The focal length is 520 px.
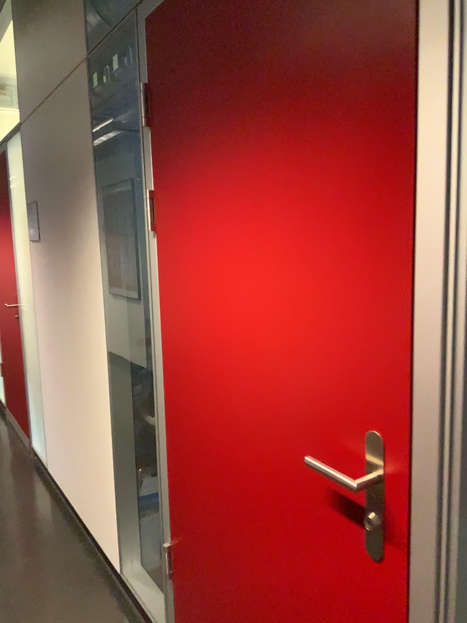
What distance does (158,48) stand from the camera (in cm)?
144

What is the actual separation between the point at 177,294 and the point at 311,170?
2.12 feet

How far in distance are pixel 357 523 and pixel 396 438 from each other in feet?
0.69

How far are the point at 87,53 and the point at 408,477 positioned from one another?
1.85m

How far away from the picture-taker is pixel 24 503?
2.90 m

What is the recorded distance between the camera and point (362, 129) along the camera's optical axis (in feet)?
2.76

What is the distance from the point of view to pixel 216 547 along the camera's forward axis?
4.63 ft

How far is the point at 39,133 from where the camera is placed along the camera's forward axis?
251 cm

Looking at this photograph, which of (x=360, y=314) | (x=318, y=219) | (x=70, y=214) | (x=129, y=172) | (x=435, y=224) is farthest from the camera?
(x=70, y=214)

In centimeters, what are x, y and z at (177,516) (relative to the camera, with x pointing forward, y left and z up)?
(163, 17, -66)

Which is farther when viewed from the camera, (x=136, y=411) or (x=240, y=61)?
(x=136, y=411)

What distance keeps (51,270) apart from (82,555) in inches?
54.7

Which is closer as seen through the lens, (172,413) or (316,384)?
(316,384)

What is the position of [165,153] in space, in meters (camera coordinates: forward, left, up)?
(1.45, 0.19, 0.42)

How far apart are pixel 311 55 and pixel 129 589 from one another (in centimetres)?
207

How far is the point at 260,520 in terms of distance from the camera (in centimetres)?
121

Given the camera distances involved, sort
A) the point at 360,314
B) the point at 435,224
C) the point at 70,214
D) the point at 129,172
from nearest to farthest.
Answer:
1. the point at 435,224
2. the point at 360,314
3. the point at 129,172
4. the point at 70,214

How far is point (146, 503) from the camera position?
1.84m

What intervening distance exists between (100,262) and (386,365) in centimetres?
143

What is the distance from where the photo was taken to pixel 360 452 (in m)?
0.92

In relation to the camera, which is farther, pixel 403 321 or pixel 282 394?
pixel 282 394

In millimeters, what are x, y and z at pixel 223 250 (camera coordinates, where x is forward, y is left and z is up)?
(1238, 21, 129)

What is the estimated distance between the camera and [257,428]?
1186mm
